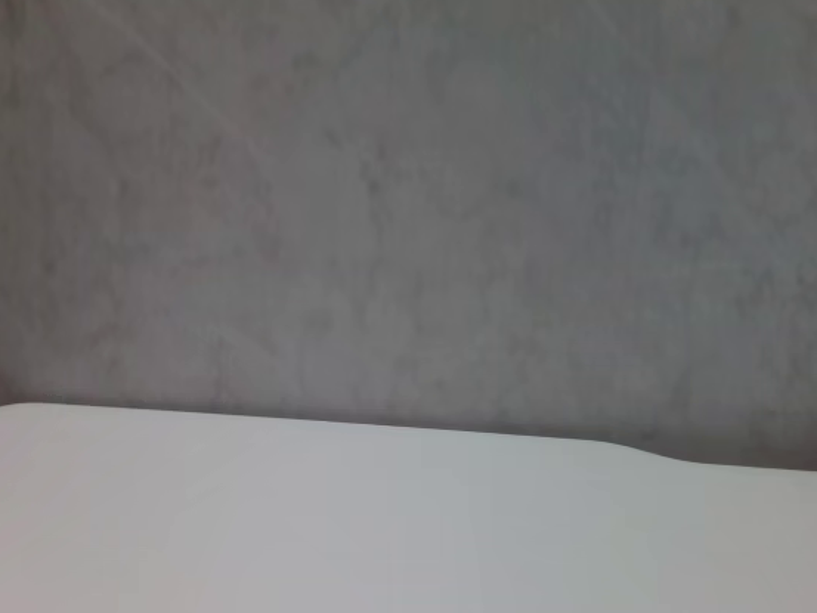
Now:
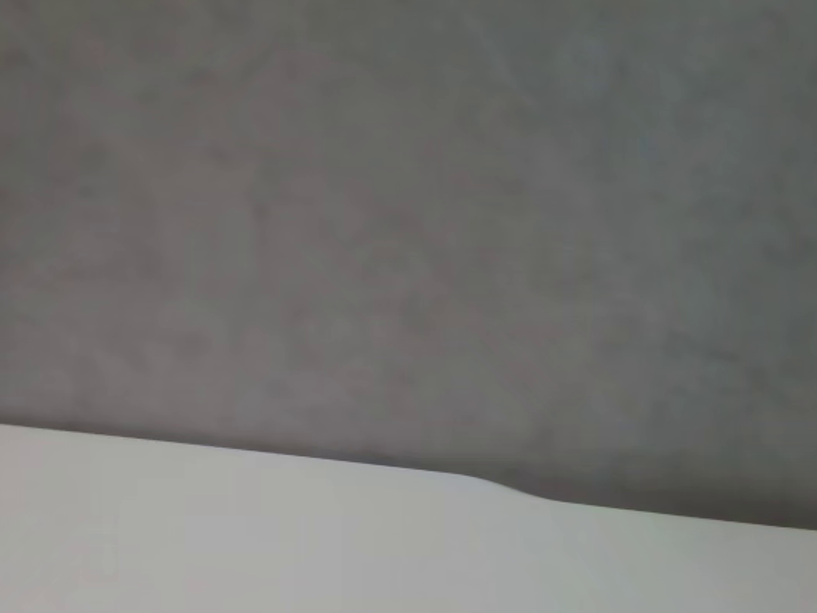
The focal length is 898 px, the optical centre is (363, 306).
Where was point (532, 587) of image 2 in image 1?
[683, 545]
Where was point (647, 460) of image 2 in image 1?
[789, 416]
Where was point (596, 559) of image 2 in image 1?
[746, 516]
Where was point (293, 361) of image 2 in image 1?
[418, 333]
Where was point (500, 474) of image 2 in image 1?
[633, 438]
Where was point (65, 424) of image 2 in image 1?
[203, 406]
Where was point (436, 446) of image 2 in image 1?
[566, 412]
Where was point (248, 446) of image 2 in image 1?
[379, 420]
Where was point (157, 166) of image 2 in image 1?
[277, 149]
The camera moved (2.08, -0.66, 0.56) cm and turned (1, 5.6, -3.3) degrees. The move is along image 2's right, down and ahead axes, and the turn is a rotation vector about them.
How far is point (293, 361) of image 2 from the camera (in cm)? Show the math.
In image 1: (418, 333)
Lens distortion: small
Corrected for the turn = (418, 333) rotated by (-1, -5.6, 3.3) degrees = (328, 349)
Parallax in x = 328 - 293 = 35 px
Pixels from centre = 328 - 363 = -35 px
Depth = (focal length * move right - pixels from centre * move ahead) / parallax = (898 * 2.08 - (-35) * 0.56) / 35 = (1867.84 - (-19.6)) / 35 = 1887.44 / 35 = 53.9 cm
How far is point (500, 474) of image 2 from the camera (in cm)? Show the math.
In image 1: (633, 438)
Lens distortion: small
Corrected for the turn = (633, 438) rotated by (-1, -5.6, 3.3) degrees = (532, 463)
Parallax in x = 532 - 500 = 32 px
Pixels from centre = 532 - 363 = 169 px
Depth = (focal length * move right - pixels from centre * move ahead) / parallax = (898 * 2.08 - 169 * 0.56) / 32 = (1867.84 - 94.64) / 32 = 1773.2 / 32 = 55.4 cm
